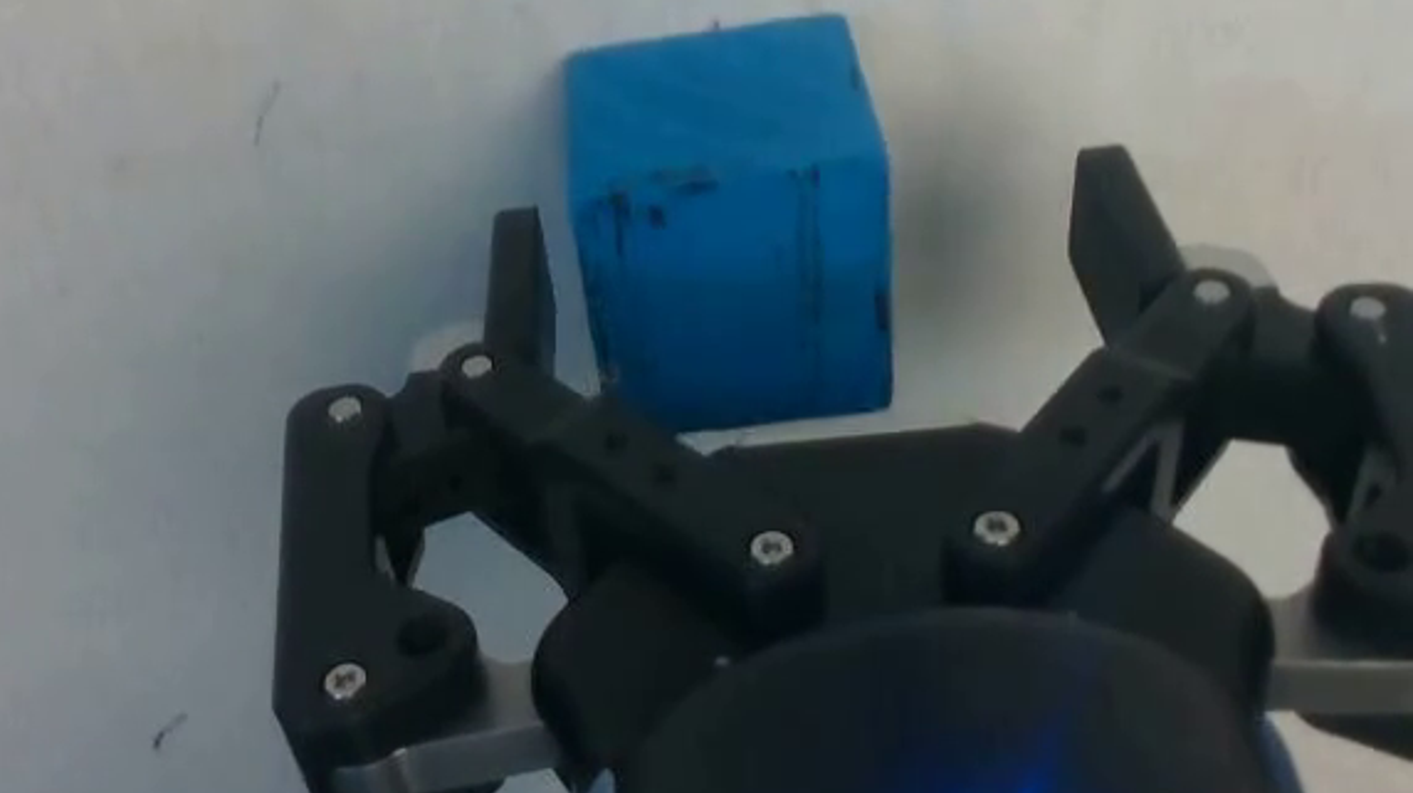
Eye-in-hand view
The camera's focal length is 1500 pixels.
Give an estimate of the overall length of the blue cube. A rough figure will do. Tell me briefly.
7cm, roughly.
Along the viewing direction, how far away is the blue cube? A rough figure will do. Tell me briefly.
23cm from the camera.
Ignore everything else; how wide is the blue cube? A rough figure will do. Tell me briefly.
Probably around 5cm.
